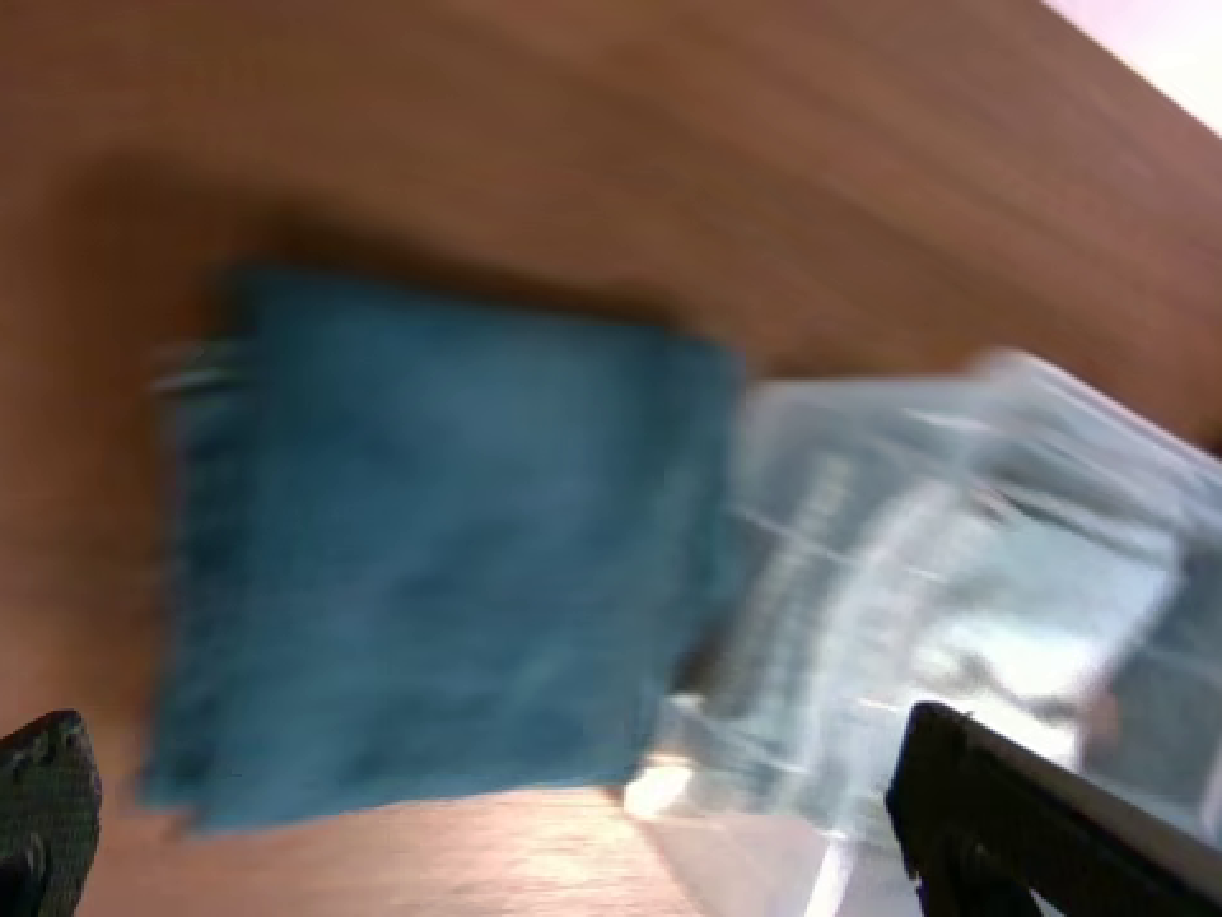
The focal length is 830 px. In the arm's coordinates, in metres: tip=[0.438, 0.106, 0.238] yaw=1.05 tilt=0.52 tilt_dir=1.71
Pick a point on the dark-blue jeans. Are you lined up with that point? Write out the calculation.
Dark-blue jeans: pixel (426, 587)
Where the gripper would land: (253, 474)
Error right in the image ≈ 0.059 m
Error up in the image ≈ -0.043 m
Image right, in the arm's axes = (cos(yaw), sin(yaw)) = (cos(1.05), sin(1.05)) = (0.498, 0.867)
Image up, in the arm's axes = (-sin(yaw), cos(yaw)) = (-0.867, 0.498)
Move = error right × image right + error up × image up = 0.059 × (0.498, 0.867) + (-0.043) × (-0.867, 0.498) = (0.067, 0.030) m
New position = tip + move = (0.438, 0.106) + (0.067, 0.030) = (0.505, 0.136) m
Length of the move = √(0.067² + 0.030²) = 0.073 m
Lined up (within 0.02 m)? 0.073 ≥ 0.02, so no
